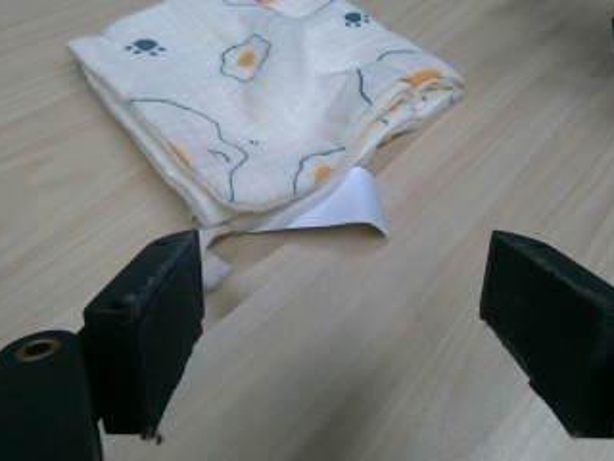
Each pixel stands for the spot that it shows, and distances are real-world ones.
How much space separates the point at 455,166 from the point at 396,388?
10.6 cm

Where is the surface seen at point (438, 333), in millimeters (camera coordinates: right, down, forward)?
(45, 35, 143)

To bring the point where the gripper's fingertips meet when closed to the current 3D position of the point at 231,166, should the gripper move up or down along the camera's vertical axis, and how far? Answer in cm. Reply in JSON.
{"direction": "up", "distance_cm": 3.1}

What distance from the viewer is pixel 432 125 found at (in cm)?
20.5

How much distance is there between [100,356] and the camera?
67 mm

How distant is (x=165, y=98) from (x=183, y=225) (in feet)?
0.196

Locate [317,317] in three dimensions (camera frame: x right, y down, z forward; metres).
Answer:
(0.004, 0.030, 0.144)

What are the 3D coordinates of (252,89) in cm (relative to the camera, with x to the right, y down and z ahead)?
(-2.5, -6.4, 18.8)

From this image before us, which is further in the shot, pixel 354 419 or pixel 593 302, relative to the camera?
pixel 354 419

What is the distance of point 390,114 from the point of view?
0.602 feet

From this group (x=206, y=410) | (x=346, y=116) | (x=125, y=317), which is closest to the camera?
(x=125, y=317)

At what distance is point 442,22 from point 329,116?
0.470 feet

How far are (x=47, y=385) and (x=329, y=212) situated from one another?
0.375ft

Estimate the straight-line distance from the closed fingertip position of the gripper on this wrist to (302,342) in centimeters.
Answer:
4.2

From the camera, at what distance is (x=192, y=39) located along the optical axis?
0.683ft

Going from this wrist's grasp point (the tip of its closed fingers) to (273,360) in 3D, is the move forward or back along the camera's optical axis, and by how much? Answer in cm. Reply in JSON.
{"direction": "forward", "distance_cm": 2.2}

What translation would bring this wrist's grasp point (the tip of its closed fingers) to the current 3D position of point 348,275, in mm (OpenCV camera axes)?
(5, 10, 41)

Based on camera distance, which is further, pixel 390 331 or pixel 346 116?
pixel 346 116

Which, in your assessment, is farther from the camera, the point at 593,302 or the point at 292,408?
the point at 292,408

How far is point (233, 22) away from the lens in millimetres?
217

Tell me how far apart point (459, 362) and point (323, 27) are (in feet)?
0.600

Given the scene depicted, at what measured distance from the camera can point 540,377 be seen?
0.261 ft

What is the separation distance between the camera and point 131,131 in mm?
175

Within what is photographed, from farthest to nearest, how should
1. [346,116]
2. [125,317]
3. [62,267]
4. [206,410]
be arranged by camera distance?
[346,116], [62,267], [206,410], [125,317]

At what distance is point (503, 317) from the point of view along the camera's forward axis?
9.0 cm

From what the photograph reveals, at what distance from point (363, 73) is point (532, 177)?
0.090 metres

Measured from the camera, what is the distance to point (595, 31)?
268mm
